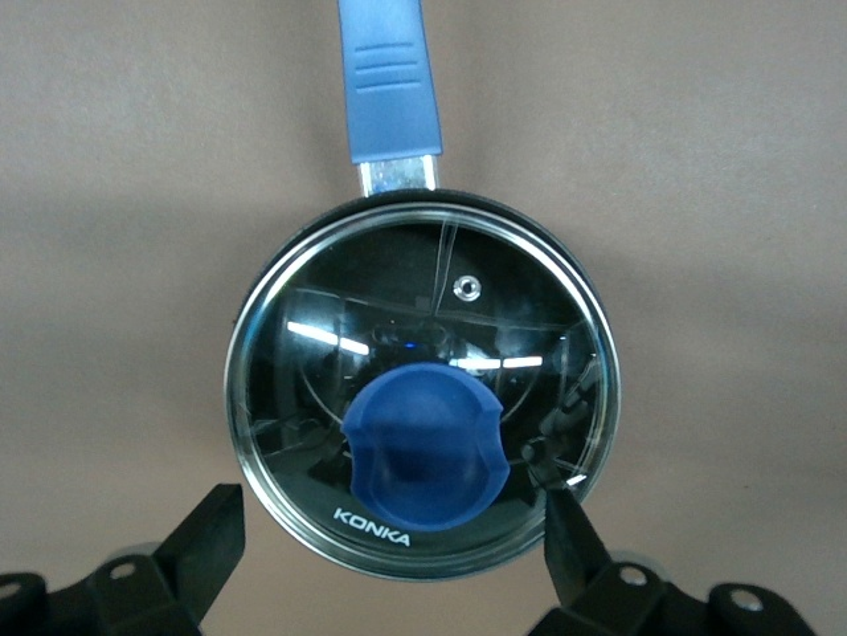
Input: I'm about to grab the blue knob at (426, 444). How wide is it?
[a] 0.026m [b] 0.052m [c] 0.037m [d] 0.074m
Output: b
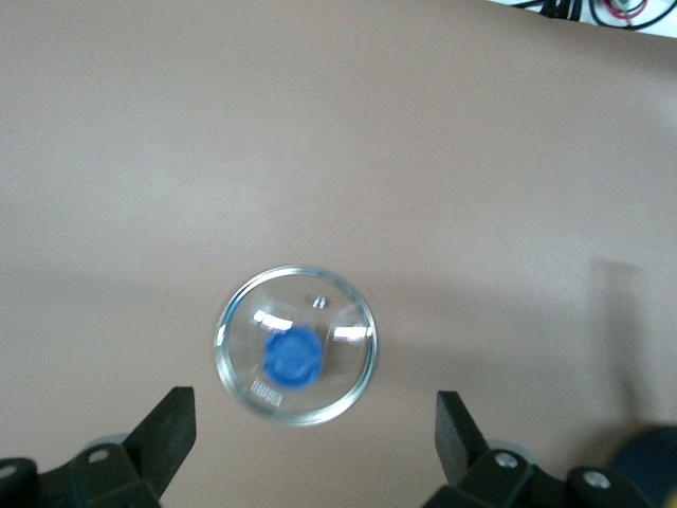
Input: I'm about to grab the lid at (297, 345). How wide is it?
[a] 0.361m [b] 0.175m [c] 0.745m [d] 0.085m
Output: b
